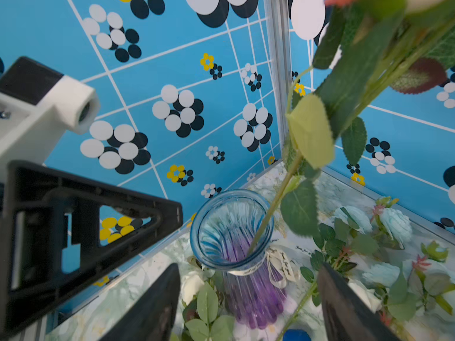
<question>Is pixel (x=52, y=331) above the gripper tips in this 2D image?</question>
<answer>No.</answer>
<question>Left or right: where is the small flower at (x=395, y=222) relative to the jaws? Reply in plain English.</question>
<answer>The small flower at (x=395, y=222) lies to the gripper's right.</answer>
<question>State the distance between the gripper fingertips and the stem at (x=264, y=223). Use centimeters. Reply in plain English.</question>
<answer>The distance separating the stem at (x=264, y=223) from the fingertips is 11.3 cm.</answer>
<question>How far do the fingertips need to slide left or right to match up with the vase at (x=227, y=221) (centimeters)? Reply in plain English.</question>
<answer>Compared with the fingertips, the vase at (x=227, y=221) sits off to the side by 2.4 cm to the left.</answer>
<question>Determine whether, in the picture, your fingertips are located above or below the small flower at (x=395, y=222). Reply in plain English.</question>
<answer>The fingertips appear below the small flower at (x=395, y=222) in the picture.</answer>
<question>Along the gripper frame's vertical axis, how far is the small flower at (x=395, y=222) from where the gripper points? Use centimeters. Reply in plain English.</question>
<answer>For the arm to point straight at the small flower at (x=395, y=222), its up/down shift in the tool frame is 16.4 cm down.</answer>
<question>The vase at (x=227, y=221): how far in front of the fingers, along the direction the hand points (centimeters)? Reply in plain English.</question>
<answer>Looking down the gripper's axis, the fingertips are behind the vase at (x=227, y=221) by 15.0 cm.</answer>
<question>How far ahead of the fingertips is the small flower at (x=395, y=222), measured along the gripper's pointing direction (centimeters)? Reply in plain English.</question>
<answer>Ignoring sideways offset, the small flower at (x=395, y=222) is ahead of the fingertips along the approach axis by 21.5 cm.</answer>
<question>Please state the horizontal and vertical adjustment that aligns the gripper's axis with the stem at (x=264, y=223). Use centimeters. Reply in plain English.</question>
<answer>The in-plane displacement from the gripper axis to the stem at (x=264, y=223) amounts to 2.1 cm to the right and 5.8 cm down.</answer>
